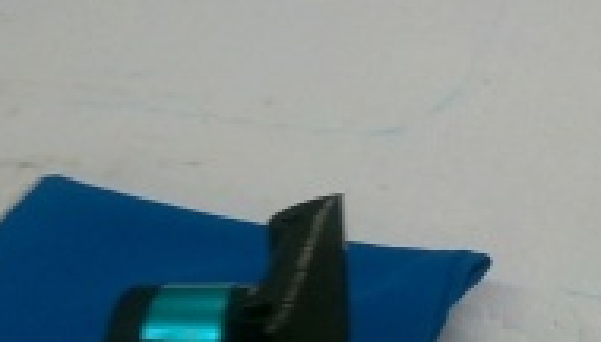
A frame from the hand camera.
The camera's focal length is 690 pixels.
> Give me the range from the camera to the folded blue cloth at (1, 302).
About 0.232 m.
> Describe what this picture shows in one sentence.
A blue cloth lies on a whitish surface with faint marks, with a black and teal part, likely of the gripper, in front of it at the bottom edge.
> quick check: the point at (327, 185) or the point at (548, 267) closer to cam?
The point at (548, 267).
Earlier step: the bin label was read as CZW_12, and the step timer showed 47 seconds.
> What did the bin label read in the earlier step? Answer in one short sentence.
The bin label read CZW_12.
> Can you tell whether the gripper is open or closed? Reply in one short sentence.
It can't be told for certain, because only part of the gripper is in view.
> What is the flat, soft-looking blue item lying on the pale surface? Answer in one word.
Cloth
